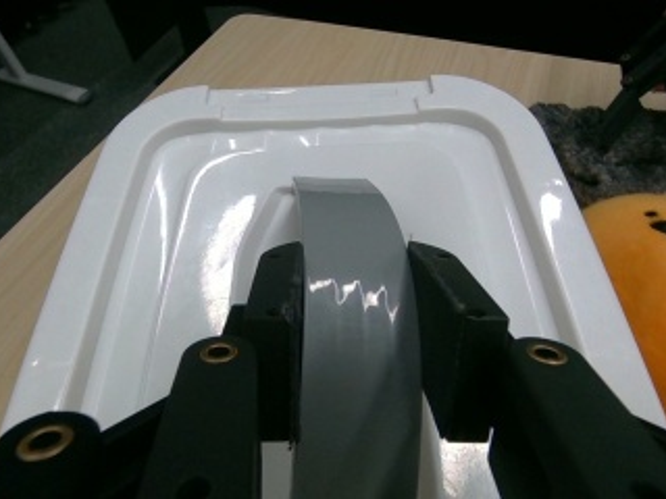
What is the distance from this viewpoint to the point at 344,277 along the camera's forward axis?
0.287 ft

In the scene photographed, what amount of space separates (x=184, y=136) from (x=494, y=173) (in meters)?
0.123

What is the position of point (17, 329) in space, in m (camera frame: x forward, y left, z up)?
(0.337, 0.244, -0.062)

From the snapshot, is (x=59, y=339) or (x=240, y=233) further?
(x=240, y=233)

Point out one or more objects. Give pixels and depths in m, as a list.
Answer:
- grey fuzzy cloth (600, 156): 0.350 m
- white lid (173, 219): 0.169 m
- grey handle (352, 312): 0.084 m

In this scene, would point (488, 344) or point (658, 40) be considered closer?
point (488, 344)

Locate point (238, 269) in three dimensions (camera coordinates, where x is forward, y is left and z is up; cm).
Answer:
(15.9, 3.4, -0.7)

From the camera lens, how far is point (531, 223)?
14.6 centimetres

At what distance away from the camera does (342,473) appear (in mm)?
77

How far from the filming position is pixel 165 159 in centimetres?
18.0

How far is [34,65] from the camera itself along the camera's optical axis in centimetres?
189.5

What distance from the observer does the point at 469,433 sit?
74 mm

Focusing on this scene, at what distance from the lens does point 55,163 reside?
4.905ft

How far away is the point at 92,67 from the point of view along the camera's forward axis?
184.0 cm

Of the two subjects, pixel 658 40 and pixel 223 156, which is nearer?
pixel 223 156

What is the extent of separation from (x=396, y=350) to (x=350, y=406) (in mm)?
13

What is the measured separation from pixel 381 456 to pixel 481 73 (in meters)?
0.500

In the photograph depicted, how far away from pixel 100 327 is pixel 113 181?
0.189ft
